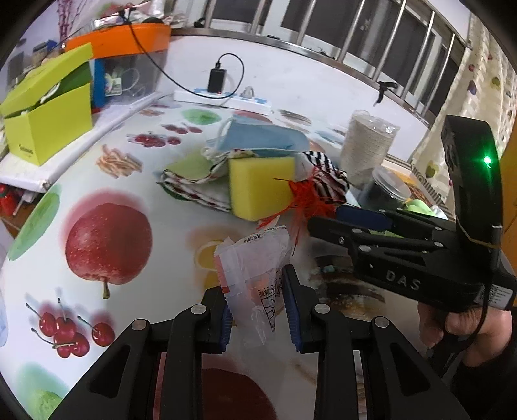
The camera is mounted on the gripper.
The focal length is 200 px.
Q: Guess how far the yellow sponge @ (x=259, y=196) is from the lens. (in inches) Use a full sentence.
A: The z-distance from the camera to the yellow sponge @ (x=259, y=196) is 6.0 inches.
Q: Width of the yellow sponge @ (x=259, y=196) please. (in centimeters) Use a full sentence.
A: Edge to edge, the yellow sponge @ (x=259, y=196) spans 5.1 centimeters.
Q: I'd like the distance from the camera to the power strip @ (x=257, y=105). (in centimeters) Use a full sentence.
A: The z-distance from the camera to the power strip @ (x=257, y=105) is 44.1 centimeters.
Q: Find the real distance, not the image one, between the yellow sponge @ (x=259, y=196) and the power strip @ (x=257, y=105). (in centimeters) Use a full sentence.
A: Measured point to point, the yellow sponge @ (x=259, y=196) and the power strip @ (x=257, y=105) are 39.3 centimeters apart.
